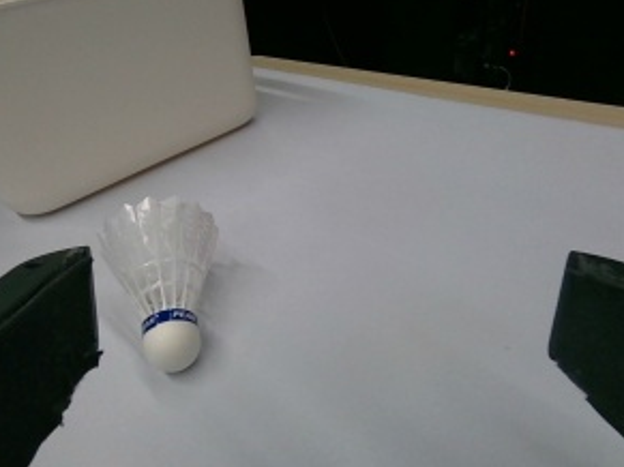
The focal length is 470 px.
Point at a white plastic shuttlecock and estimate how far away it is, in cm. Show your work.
Location: (157, 238)
Edges: (144, 202), (200, 338)
Apparent size = sqrt((200 - 144)**2 + (338 - 202)**2) = 147 px
Real size ~ 7.4 cm
Distance = focal length * real size / apparent size = 470 * 7.4 / 147 = 23.7 cm
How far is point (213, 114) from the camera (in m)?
0.416
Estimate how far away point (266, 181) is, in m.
0.355
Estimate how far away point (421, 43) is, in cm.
143.1
